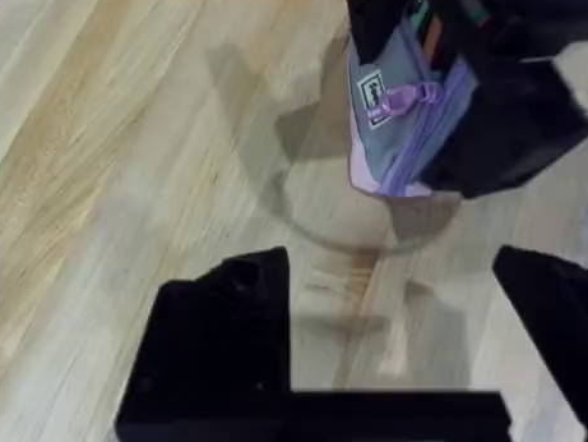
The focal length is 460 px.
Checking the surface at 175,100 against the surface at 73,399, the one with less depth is the surface at 73,399.
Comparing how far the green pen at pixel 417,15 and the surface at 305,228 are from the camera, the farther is the surface at 305,228.
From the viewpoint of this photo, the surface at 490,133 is 210 millimetres away.
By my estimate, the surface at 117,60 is 411 millimetres from the camera.
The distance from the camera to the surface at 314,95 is 401 millimetres.
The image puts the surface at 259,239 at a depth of 367 millimetres.
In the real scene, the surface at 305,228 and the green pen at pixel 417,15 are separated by 168 millimetres, point to point.
